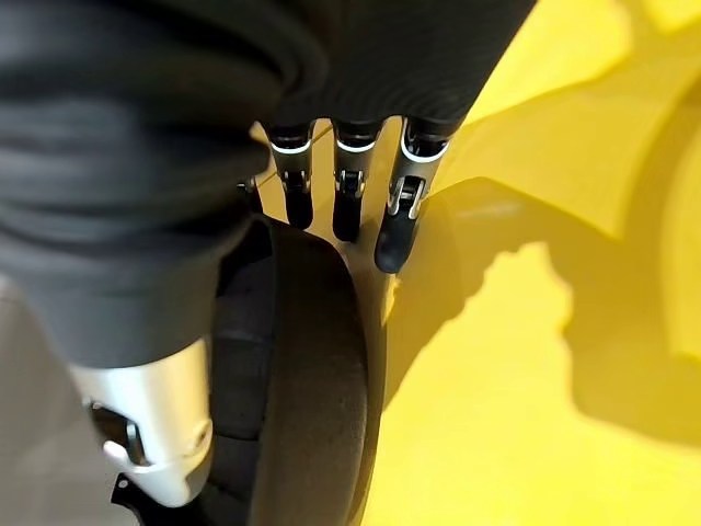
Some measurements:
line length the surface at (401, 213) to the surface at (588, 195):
0.06 m
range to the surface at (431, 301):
0.14 m
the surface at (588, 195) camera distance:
0.11 m
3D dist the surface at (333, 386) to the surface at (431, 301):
0.05 m
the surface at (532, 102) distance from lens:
0.13 m
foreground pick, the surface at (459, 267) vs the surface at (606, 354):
The surface at (606, 354)
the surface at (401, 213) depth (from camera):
0.13 m
